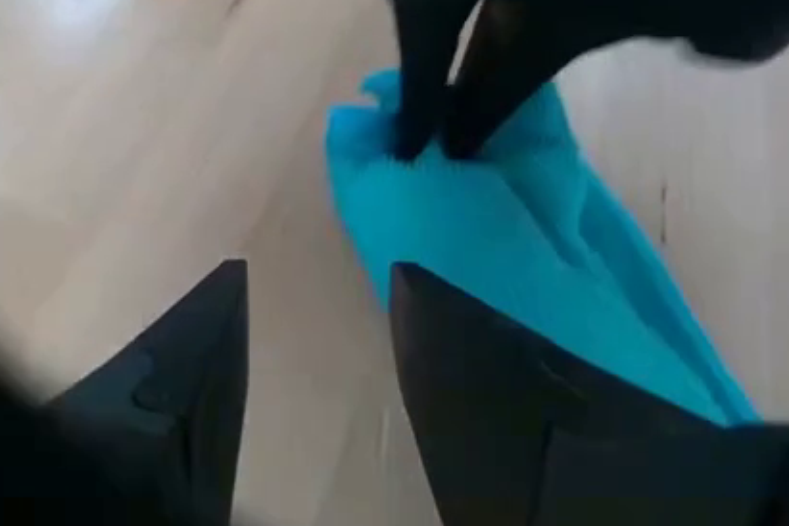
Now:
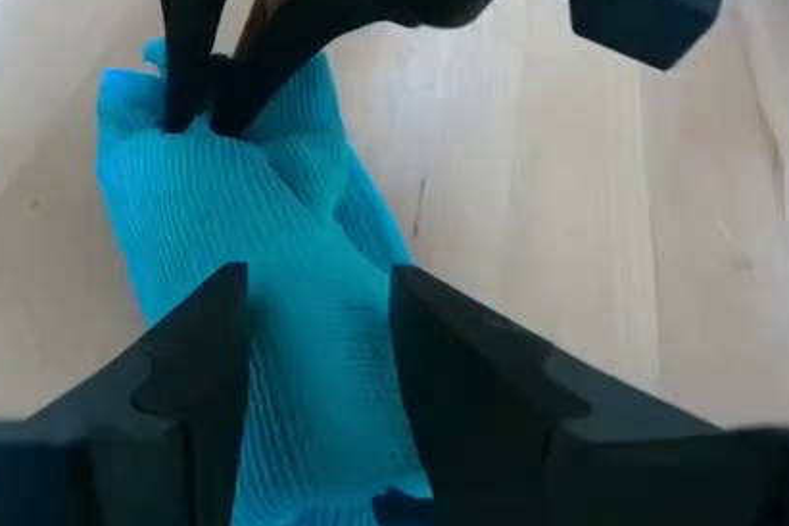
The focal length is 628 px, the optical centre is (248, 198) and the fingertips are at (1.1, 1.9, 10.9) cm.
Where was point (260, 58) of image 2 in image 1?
[488, 82]
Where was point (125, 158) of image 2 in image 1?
[363, 188]
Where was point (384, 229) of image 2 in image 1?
[631, 239]
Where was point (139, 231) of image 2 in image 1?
[383, 257]
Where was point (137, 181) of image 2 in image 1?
[377, 209]
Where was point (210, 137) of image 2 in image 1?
[443, 161]
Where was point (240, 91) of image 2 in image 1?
[470, 116]
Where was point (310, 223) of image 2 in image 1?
[554, 240]
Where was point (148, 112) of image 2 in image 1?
[378, 143]
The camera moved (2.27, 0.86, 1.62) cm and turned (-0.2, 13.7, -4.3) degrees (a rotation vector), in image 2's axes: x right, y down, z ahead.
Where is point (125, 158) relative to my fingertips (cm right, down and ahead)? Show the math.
Same point in image 1: (363, 188)
Lens distortion: small
With the camera's turn undone = (363, 188) rotated by (0.2, -13.7, 4.3) degrees = (212, 189)
Disparity in x = 212 - 125 = 87 px
Pixels from centre = 212 - 248 = -36 px
Depth = (focal length · move right - pixels from centre · move ahead) / disparity = (628 · 2.27 - (-36) · 1.62) / 87 = (1425.56 - (-58.32)) / 87 = 1483.88 / 87 = 17.1 cm
Right of the camera = (x - centre x) · depth / focal length = (125 - 248) · 17.1 / 628 = -3.3 cm
Down from the camera = (y - centre y) · depth / focal length = (158 - 198) · 17.1 / 628 = -1.1 cm
Offset = (right, down, depth) - fingertips = (-3.3, -1.1, 17.1) - (1.1, 1.9, 10.9) = (-4.4, -3.0, 6.2) cm
Between the fingers? no
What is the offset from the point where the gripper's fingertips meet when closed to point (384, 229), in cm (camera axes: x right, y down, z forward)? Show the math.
Same point in image 1: (631, 239)
Lens distortion: small
With the camera's turn undone = (631, 239) rotated by (0.2, -13.7, 4.3) degrees = (445, 253)
Disparity in x = 445 - 384 = 61 px
Pixels from centre = 445 - 248 = 197 px
Depth = (focal length · move right - pixels from centre · move ahead) / disparity = (628 · 2.27 - 197 · 1.62) / 61 = (1425.56 - 319.14) / 61 = 1106.42 / 61 = 18.1 cm
Right of the camera = (x - centre x) · depth / focal length = (384 - 248) · 18.1 / 628 = 3.9 cm
Down from the camera = (y - centre y) · depth / focal length = (229 - 198) · 18.1 / 628 = 0.9 cm
Offset = (right, down, depth) - fingertips = (3.9, 0.9, 18.1) - (1.1, 1.9, 10.9) = (2.8, -1.0, 7.2) cm
Between the fingers? no
